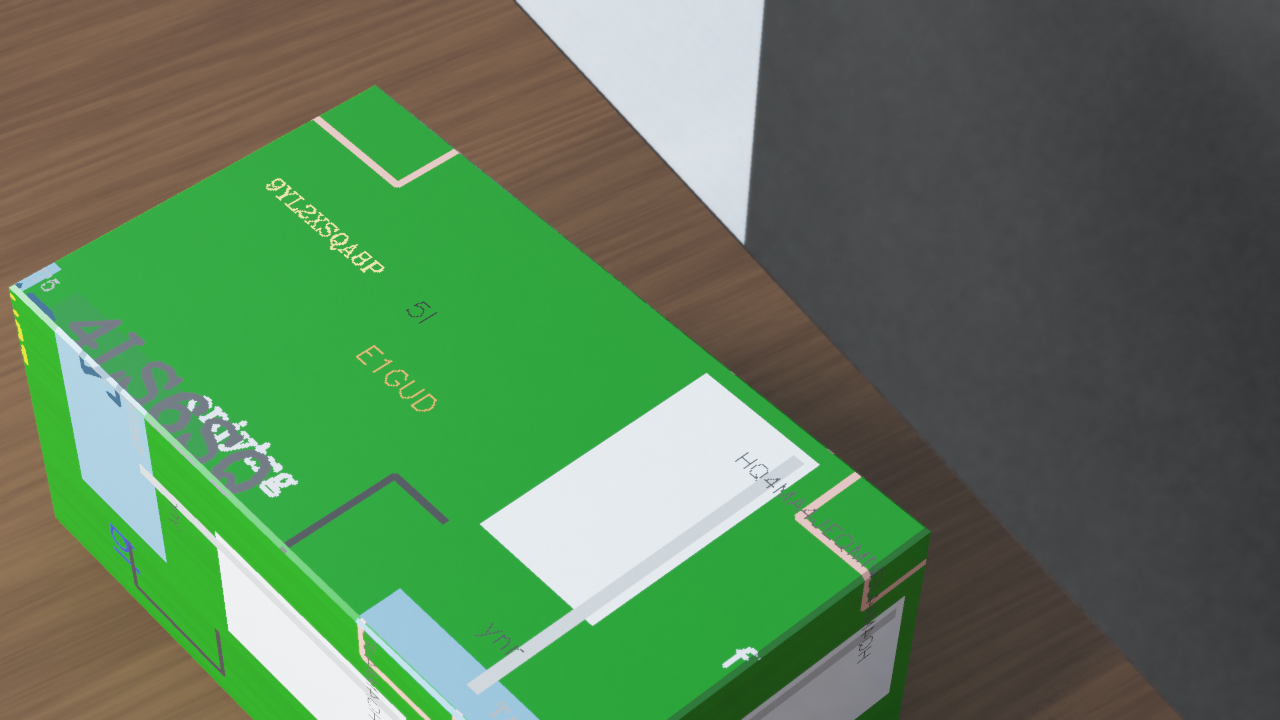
Which of the two, the spot at x=1129, y=89 or the spot at x=488, y=47, is further from the camera?
(a) the spot at x=488, y=47
(b) the spot at x=1129, y=89
b
depth from camera for the spot at x=499, y=165
(a) 34.7 cm
(b) 56.9 cm
b
At what distance from the camera does the spot at x=182, y=185 appear?
(a) 154.3 cm
(b) 93.1 cm
(c) 33.9 cm
(d) 56.2 cm
d
The spot at x=679, y=320 — depth?
(a) 53.9 cm
(b) 27.8 cm
a
From the viewpoint of this shot, is the spot at x=107, y=464 under 30 cm away?
(a) No
(b) Yes
a
